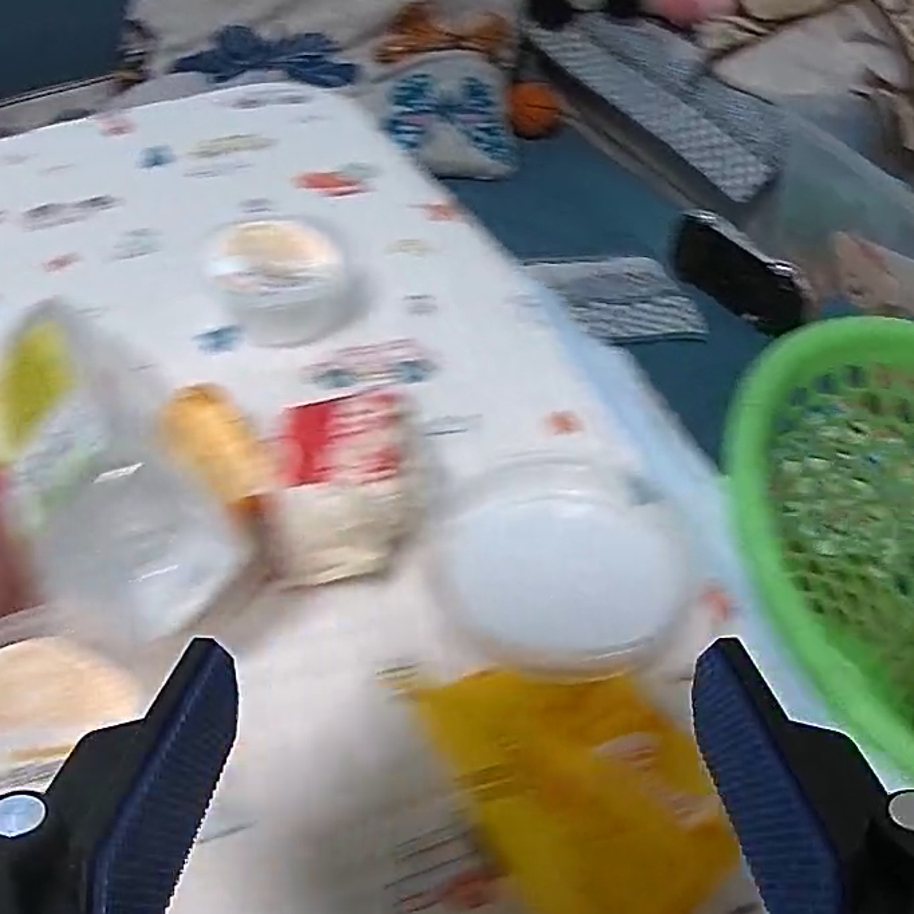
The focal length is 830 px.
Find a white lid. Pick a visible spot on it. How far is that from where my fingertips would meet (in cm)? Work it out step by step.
Where the fingertips would meet: at (457, 657), depth ≈ 13.1 cm
White lid: at (562, 567), depth ≈ 27.5 cm
Ahead = object depth − fingertip depth = 27.5 − 13.1 = 14.4 cm
Right of the fingertips ≈ 3.5 cm
Down from the fingertips ≈ 0.7 cm
Total distance = √(ahead² + right² + down²) = √(14.4² + 3.5² + 0.7²) = 14.8 cm
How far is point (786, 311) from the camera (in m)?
0.845
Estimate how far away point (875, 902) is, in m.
0.066
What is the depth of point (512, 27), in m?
1.167
